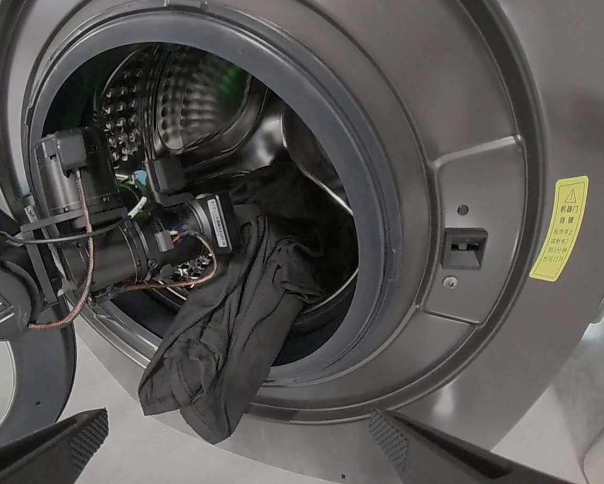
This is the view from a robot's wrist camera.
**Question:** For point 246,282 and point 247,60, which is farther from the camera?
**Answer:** point 246,282

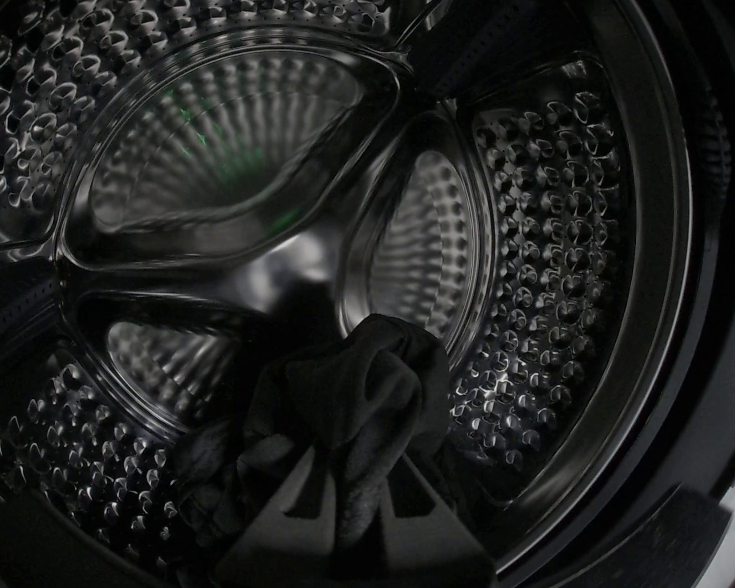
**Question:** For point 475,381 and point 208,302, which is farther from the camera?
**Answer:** point 475,381

